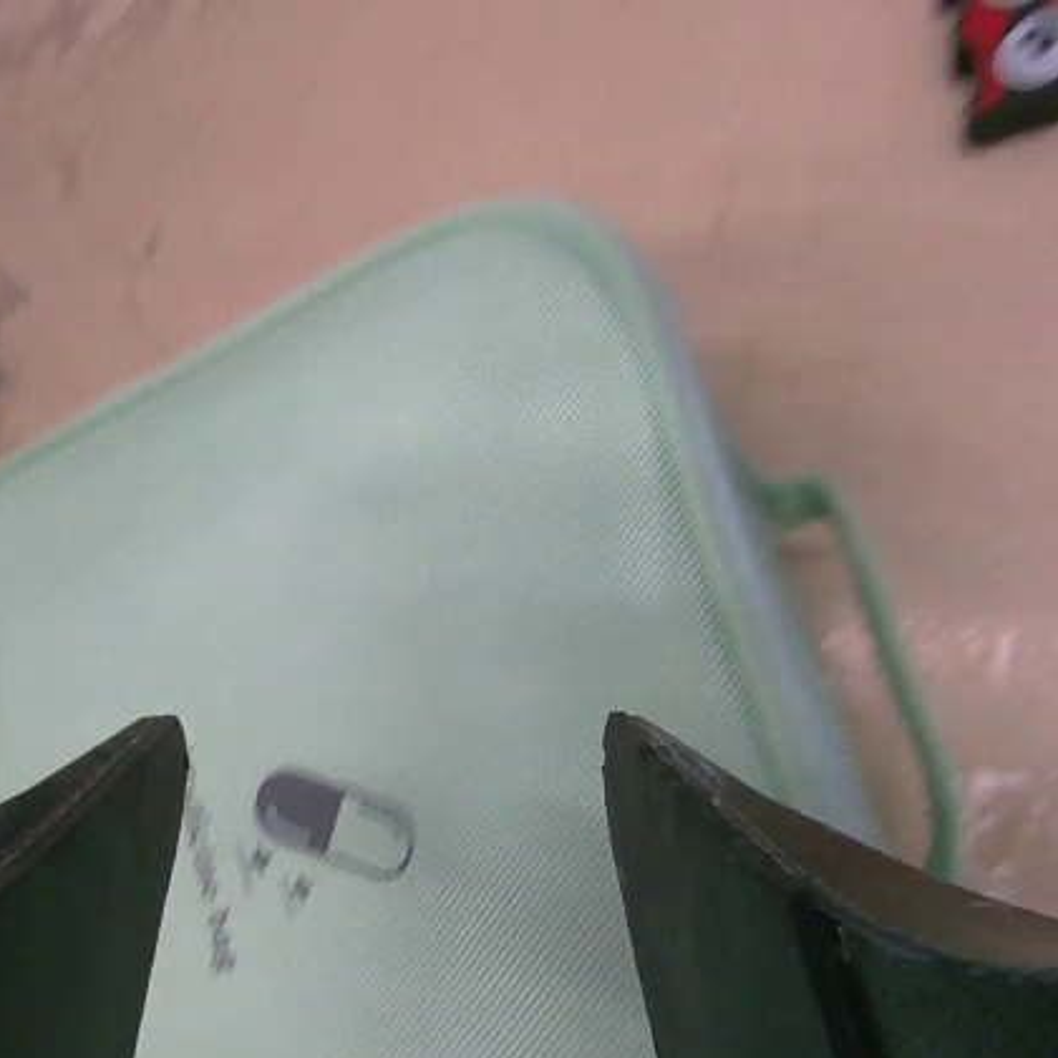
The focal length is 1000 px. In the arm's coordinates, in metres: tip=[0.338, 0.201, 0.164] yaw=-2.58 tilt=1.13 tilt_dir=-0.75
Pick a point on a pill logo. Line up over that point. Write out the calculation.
Pill logo: pixel (353, 830)
Spot straight below the gripper: (528, 757)
Offset right in the image: about -0.039 m
Offset up in the image: about -0.015 m
Image right, in the arm's axes = (cos(yaw), sin(yaw)) = (cos(-2.58), sin(-2.58)) = (-0.846, -0.533)
Image up, in the arm's axes = (-sin(yaw), cos(yaw)) = (0.533, -0.846)
Move = offset right * image right + offset up * image up = -0.039 * (-0.846, -0.533) + (-0.015) * (0.533, -0.846) = (0.025, 0.033) m
New position = tip + move = (0.338, 0.201) + (0.025, 0.033) = (0.363, 0.234) m
Length of the move = sqrt(0.025^2 + 0.033^2) = 0.041 m
Lined up already (within 0.02 m)? 0.041 >= 0.02, so no
